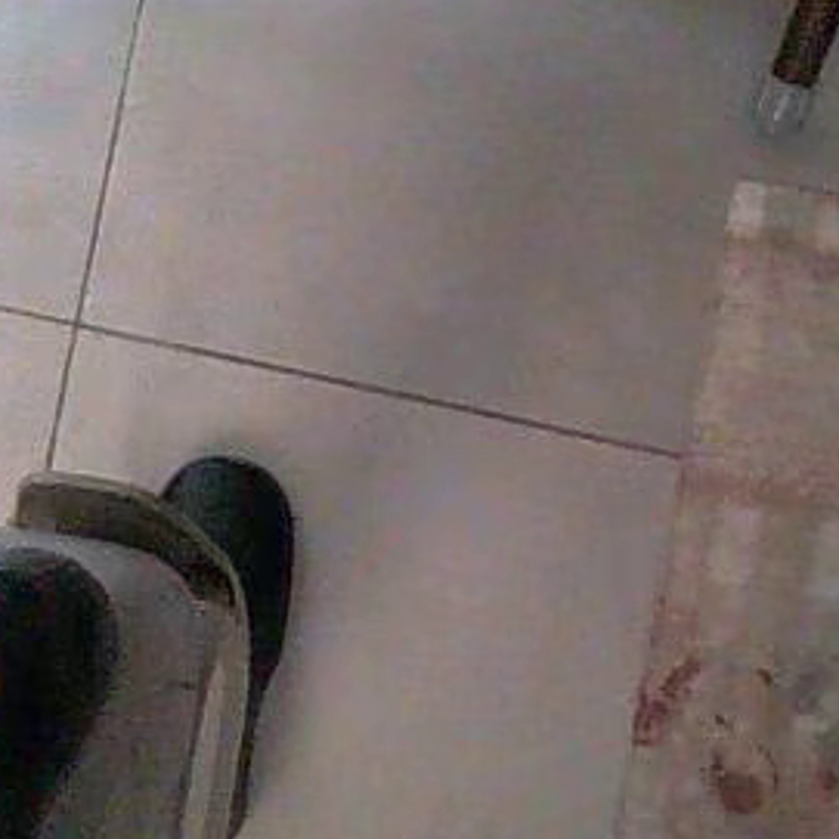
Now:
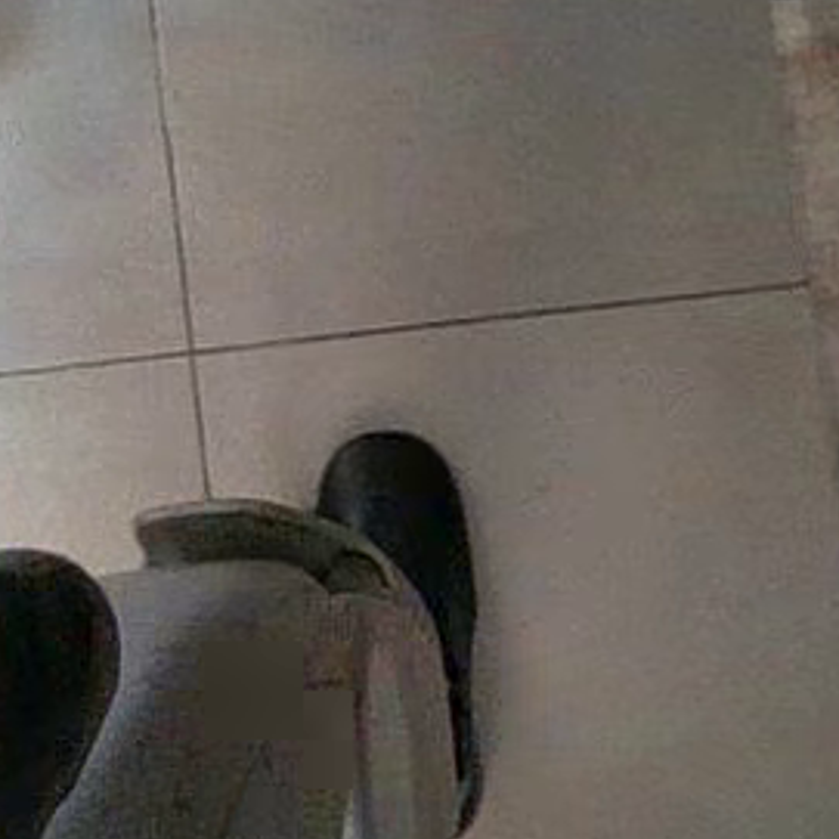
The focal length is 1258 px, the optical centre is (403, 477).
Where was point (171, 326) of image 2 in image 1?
[64, 292]
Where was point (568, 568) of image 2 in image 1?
[367, 647]
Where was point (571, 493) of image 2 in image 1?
[393, 579]
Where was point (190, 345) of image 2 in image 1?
[76, 316]
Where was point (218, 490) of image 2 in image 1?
[66, 465]
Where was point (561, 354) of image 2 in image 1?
[428, 445]
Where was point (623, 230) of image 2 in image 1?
[526, 348]
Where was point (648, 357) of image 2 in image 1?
[509, 475]
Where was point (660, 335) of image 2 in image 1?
[527, 459]
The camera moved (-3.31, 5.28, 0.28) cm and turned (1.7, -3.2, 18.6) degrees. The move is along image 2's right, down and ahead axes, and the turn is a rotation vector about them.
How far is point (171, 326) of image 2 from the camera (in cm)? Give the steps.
Match in image 1: (64, 292)
Lens distortion: small
Corrected for the turn = (64, 292) rotated by (-1.7, 3.2, -18.6) degrees = (104, 436)
Shift in y = 436 - 326 = 110 px
Pixels from centre = 436 - 477 = -41 px
Depth = (focal length × move down - pixels from centre × move ahead) / shift = (1258 × 5.28 - (-41) × 0.28) / 110 = (6642.24 - (-11.48)) / 110 = 6653.72 / 110 = 60.5 cm
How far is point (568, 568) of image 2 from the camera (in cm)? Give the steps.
Match in image 1: (367, 647)
Lens distortion: small
Corrected for the turn = (367, 647) rotated by (-1.7, 3.2, -18.6) degrees = (499, 676)
Shift in y = 676 - 568 = 108 px
Pixels from centre = 676 - 477 = 199 px
Depth = (focal length × move down - pixels from centre × move ahead) / shift = (1258 × 5.28 - 199 × 0.28) / 108 = (6642.24 - 55.72) / 108 = 6586.52 / 108 = 61.0 cm
